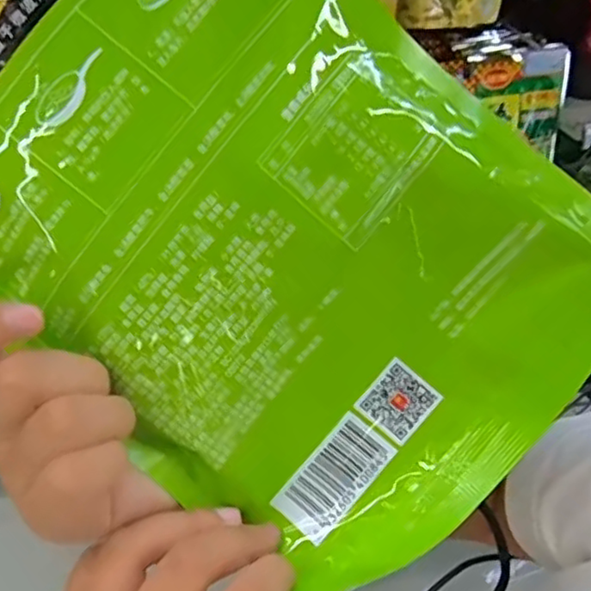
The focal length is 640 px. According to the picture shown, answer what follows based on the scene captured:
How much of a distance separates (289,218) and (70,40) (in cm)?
9.2

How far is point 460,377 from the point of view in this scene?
24.8 centimetres

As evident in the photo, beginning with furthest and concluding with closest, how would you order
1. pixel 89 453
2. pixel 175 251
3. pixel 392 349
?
1. pixel 392 349
2. pixel 175 251
3. pixel 89 453

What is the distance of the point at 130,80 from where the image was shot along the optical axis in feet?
0.695

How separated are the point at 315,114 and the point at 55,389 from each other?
0.125 metres

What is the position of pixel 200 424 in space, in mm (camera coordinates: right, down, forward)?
(-35, 47, 227)

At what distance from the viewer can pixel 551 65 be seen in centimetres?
116.5

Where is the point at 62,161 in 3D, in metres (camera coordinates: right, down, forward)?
(-0.077, -0.043, 0.209)

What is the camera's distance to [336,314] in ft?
0.769

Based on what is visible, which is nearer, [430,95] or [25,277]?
[25,277]

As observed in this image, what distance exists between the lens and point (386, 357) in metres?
0.247

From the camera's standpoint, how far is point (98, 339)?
218mm

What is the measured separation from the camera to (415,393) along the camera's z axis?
249mm

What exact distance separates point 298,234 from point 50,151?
8.6cm

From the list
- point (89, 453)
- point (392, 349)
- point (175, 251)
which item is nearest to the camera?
point (89, 453)

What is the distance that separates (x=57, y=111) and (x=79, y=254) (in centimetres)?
4.7

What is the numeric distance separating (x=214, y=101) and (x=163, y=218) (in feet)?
0.139

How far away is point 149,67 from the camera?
21.3cm

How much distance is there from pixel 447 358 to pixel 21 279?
16.0 centimetres

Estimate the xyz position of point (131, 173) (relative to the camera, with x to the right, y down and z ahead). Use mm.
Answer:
(-55, -40, 212)

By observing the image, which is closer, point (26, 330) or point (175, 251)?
point (26, 330)

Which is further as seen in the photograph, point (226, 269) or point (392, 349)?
point (392, 349)

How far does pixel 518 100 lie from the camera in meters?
1.230
